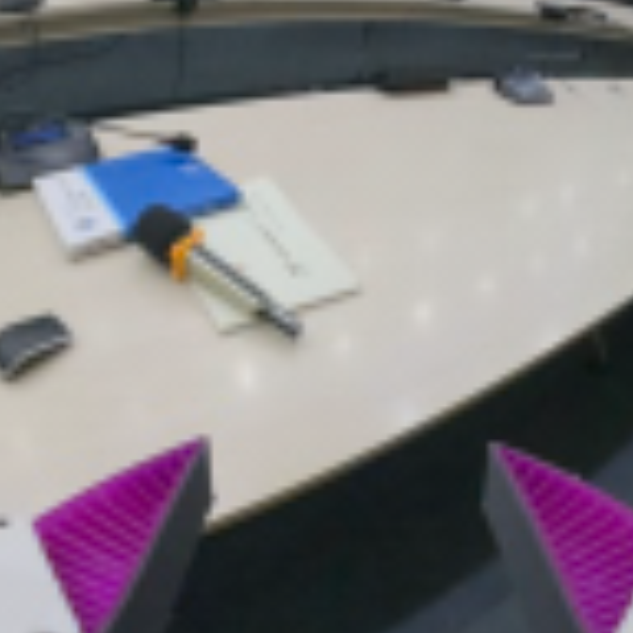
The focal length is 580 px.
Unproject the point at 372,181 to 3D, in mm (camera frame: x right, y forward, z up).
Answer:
(104, 1054, 251)

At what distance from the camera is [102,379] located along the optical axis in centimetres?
63.3

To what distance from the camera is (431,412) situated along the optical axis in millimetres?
674

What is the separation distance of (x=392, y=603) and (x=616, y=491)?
0.762 metres

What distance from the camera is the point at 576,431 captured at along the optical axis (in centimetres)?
168.5

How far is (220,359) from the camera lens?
68.6 cm

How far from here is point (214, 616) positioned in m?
1.243

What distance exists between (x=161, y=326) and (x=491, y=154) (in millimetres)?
867

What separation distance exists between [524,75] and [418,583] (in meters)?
1.474

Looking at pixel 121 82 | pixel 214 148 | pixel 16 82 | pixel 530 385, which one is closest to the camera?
pixel 214 148

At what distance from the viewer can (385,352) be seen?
0.733 meters

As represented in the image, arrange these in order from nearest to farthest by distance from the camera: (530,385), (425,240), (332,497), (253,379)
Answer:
(253,379) → (425,240) → (332,497) → (530,385)

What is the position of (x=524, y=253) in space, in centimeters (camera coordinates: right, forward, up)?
(35.8, 94.8, 10.2)

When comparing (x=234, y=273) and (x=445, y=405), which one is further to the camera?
(x=234, y=273)

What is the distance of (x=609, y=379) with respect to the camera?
1.874 metres

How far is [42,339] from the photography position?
626mm

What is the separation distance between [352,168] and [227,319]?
1.607ft

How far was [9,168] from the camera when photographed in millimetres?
855

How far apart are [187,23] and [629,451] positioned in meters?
2.172

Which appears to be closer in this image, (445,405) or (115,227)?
(445,405)

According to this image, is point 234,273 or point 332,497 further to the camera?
point 332,497

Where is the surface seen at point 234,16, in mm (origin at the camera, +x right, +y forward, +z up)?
(-336, 2011, 1149)

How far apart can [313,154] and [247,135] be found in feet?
0.470
